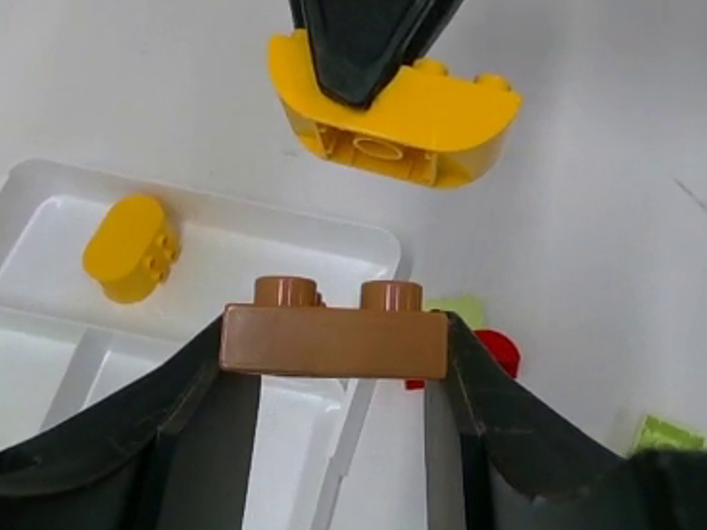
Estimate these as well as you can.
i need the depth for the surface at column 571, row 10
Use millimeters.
569
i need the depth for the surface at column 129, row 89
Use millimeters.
577
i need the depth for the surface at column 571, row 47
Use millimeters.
549
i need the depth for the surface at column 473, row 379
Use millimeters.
106
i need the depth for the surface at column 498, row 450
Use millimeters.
81
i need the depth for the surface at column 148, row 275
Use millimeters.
469
